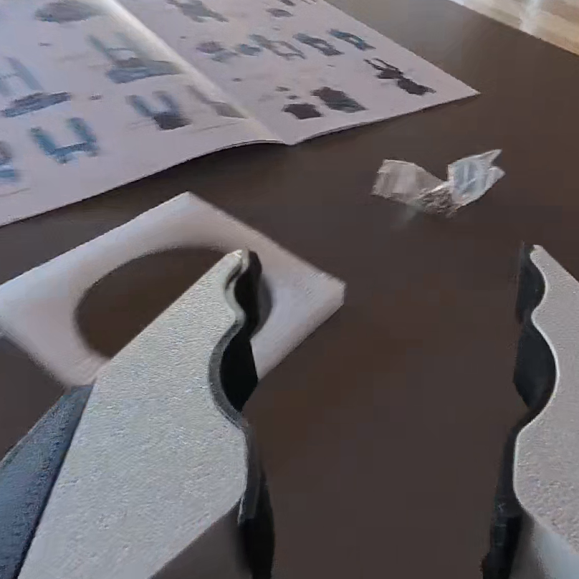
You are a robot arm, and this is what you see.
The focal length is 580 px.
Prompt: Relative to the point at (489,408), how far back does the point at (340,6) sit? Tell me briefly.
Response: Something like 0.376 meters.

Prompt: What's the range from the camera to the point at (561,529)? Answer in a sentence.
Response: The point at (561,529) sits about 0.063 meters away.

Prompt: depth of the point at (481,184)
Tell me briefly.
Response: Roughly 0.367 meters from the viewpoint.

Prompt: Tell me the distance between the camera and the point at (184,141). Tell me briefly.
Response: Close to 0.392 meters.

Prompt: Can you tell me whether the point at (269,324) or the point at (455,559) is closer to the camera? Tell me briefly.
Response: The point at (455,559), I think.

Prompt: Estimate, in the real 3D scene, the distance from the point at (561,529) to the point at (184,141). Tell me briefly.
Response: Roughly 0.363 meters.

